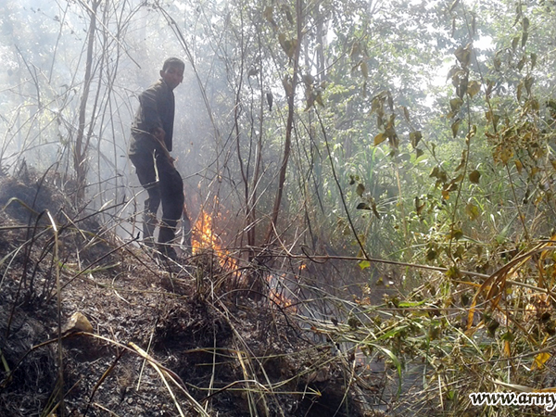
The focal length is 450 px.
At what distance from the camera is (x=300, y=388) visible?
72.9 inches

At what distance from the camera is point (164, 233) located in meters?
3.09

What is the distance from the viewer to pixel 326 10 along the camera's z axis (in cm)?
346

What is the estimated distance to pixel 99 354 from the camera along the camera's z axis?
65.3 inches

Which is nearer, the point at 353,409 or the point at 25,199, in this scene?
the point at 353,409

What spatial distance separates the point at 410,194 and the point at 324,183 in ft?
3.64

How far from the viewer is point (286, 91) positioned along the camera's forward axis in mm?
2090

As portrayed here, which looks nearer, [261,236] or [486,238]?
[486,238]

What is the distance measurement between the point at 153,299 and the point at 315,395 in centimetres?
87

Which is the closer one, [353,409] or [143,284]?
[353,409]

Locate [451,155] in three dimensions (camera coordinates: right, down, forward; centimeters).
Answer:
(211, -65, 551)

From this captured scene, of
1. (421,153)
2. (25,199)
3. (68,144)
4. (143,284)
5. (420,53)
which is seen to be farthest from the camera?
(420,53)

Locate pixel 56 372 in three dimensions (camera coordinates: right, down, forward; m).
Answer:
(-0.74, 0.55, 1.48)

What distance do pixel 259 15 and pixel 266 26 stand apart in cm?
41

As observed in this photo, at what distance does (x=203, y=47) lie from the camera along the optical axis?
38.0 ft

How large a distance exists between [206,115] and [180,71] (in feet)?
25.9

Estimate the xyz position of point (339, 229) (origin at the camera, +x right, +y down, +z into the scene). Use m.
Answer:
(0.53, 0.18, 3.91)

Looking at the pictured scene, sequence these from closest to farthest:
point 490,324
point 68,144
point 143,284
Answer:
point 490,324, point 143,284, point 68,144

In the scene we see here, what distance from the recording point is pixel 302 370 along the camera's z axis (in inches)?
73.8

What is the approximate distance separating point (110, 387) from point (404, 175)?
18.8 ft

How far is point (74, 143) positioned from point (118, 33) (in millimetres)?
1073

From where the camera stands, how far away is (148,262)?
2637 millimetres

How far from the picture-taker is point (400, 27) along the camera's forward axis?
42.2ft
